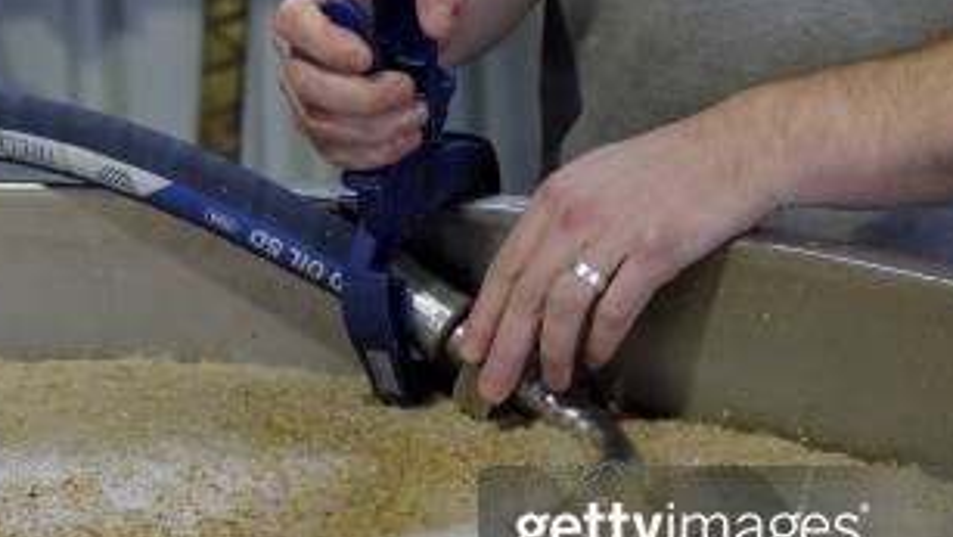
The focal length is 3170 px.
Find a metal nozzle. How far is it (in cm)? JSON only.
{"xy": [529, 395], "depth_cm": 146.8}
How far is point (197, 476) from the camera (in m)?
1.44
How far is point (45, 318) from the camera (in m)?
1.61
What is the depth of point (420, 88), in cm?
145.8
